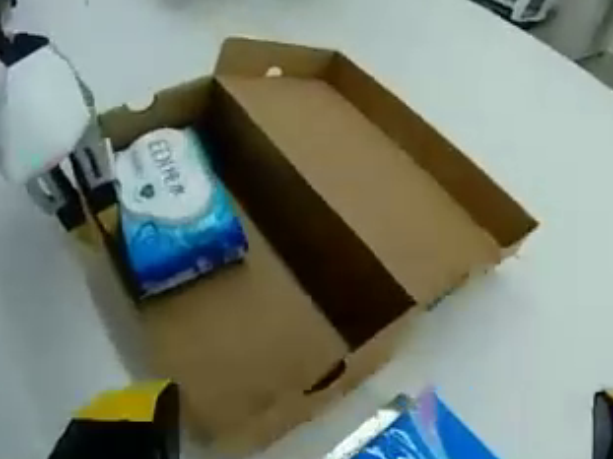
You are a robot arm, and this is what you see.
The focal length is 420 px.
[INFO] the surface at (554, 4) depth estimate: 218.9 centimetres
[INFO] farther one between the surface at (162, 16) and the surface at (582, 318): the surface at (162, 16)
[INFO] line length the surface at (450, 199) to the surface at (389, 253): 13.2 centimetres
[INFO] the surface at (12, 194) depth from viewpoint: 38.2 centimetres
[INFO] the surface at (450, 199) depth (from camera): 36.7 centimetres
